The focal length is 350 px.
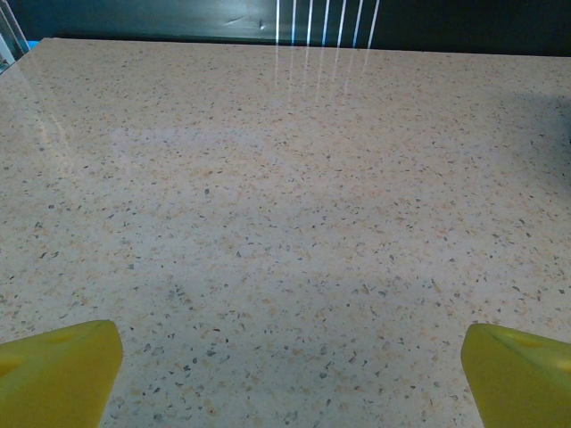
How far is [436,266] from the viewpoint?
0.664 feet

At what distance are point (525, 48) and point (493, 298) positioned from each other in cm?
38.8

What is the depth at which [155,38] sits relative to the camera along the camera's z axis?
41.5cm

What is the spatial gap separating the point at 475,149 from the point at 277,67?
0.21 m

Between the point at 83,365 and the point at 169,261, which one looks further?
the point at 169,261

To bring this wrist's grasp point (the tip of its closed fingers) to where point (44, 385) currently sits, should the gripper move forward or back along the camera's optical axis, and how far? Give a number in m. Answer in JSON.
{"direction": "back", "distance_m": 0.025}

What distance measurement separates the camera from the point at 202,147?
269mm

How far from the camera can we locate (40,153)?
0.842ft

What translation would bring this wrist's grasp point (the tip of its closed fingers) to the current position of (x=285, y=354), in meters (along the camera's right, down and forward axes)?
(-0.001, 0.033, 0.072)

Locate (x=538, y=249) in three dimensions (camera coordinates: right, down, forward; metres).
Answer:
(0.157, 0.022, 0.214)

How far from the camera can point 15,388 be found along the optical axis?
0.06 meters

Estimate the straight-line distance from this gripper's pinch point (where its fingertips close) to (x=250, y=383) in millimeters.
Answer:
77

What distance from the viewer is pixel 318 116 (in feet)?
1.00

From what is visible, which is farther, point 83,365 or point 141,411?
point 141,411

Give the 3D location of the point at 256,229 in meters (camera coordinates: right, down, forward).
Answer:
(-0.018, 0.010, 0.216)

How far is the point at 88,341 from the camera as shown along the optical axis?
0.269ft

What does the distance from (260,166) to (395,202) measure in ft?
0.33

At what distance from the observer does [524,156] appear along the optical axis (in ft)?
0.91

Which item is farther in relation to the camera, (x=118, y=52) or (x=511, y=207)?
(x=118, y=52)

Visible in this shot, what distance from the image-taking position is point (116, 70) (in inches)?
13.71

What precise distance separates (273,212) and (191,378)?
10.8 cm

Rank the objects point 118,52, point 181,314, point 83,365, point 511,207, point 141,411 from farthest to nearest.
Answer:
point 118,52, point 511,207, point 181,314, point 141,411, point 83,365

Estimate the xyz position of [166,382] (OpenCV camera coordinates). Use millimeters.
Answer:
(-53, 76, 154)

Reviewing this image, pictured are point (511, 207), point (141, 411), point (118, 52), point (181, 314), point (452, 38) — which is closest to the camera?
point (141, 411)

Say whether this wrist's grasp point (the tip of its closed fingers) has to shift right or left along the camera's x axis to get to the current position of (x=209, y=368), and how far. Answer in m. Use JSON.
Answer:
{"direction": "left", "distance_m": 0.036}

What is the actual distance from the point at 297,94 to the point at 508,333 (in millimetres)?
290

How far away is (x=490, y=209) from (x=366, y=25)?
279 mm
